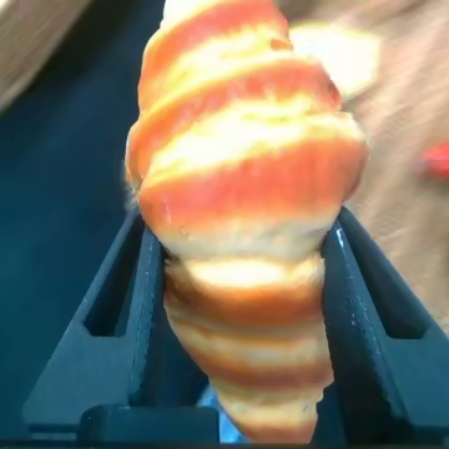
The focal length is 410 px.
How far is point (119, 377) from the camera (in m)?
0.07
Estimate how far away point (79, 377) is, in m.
0.07
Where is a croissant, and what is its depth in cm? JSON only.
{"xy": [245, 156], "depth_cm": 8.5}
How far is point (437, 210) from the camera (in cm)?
28.6
